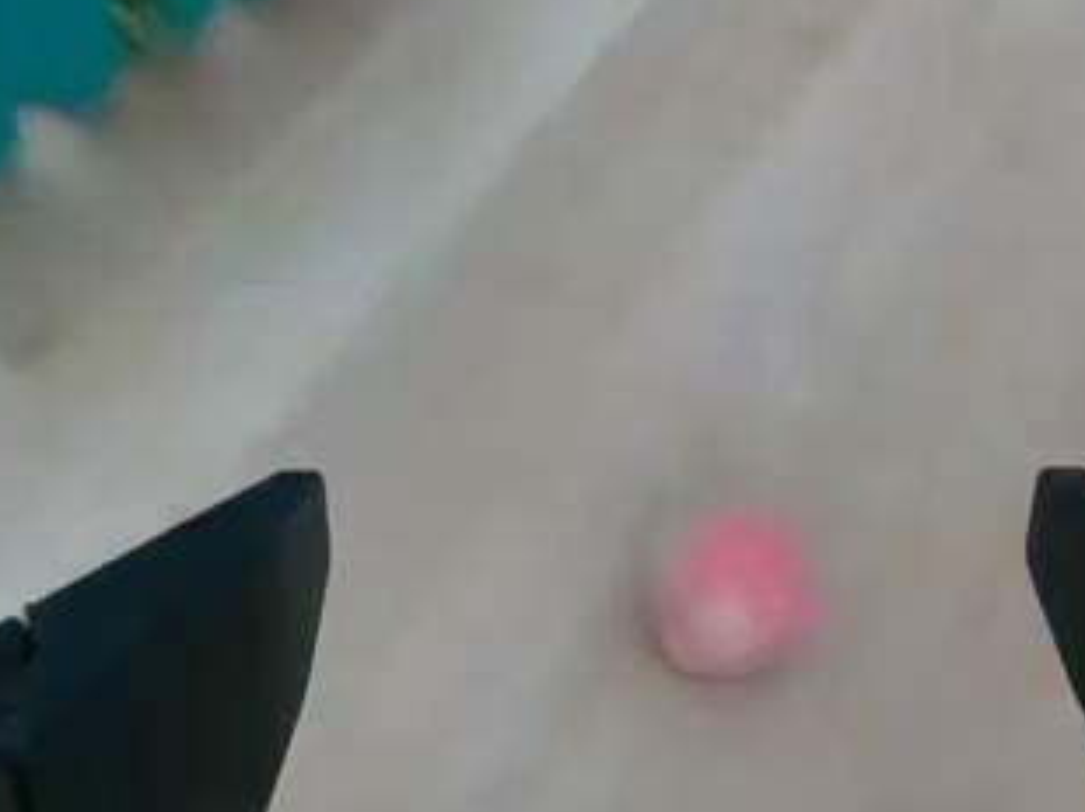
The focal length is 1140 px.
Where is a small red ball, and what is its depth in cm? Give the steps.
Location: (726, 589)
Edge pixels: (702, 519), (754, 675)
Apparent size = √((754 - 702)² + (675 - 519)²) = 164 px
True size ≈ 3.0 cm
Depth = focal length · true size / apparent size = 1140 · 3.0 / 164 = 20.9 cm
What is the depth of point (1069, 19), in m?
0.322
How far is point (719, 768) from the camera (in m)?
0.218
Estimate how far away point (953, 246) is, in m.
0.280
